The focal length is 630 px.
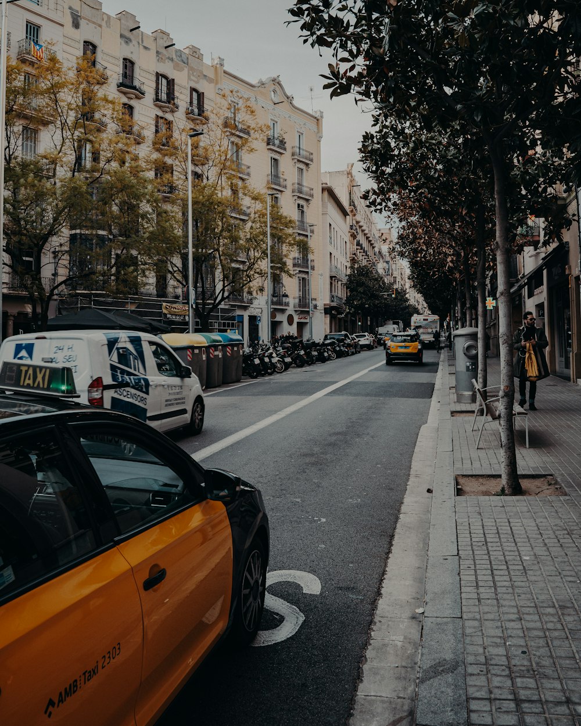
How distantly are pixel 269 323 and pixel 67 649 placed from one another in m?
36.4

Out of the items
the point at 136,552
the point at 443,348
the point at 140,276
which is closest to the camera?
the point at 136,552

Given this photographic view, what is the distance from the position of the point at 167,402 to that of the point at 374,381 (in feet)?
41.3

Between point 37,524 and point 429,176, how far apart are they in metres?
11.4

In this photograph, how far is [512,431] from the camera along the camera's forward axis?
6.16 meters

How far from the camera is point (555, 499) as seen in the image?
570cm

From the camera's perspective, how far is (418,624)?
3.75 meters

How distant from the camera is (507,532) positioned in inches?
193

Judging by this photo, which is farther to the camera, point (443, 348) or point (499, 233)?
point (443, 348)

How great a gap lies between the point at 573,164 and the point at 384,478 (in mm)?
3886

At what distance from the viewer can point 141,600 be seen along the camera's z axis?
2.19m

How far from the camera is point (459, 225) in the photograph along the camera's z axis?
15641 mm

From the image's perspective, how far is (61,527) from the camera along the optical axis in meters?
2.04

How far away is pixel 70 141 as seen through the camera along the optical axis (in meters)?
27.9

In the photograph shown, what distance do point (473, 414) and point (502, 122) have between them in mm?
6414

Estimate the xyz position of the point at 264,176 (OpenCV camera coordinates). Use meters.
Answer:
(-2.17, -15.33, 51.72)

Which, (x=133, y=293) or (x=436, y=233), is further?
(x=133, y=293)

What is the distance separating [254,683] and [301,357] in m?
28.3

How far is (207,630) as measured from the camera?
2758 mm

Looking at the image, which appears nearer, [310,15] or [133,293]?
[310,15]

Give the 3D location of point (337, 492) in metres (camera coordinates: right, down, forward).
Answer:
(0.51, 1.39, 6.78)

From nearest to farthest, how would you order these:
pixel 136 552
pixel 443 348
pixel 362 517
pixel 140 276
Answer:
pixel 136 552, pixel 362 517, pixel 140 276, pixel 443 348

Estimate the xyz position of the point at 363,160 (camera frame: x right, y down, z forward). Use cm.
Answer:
(135, -375, 1166)
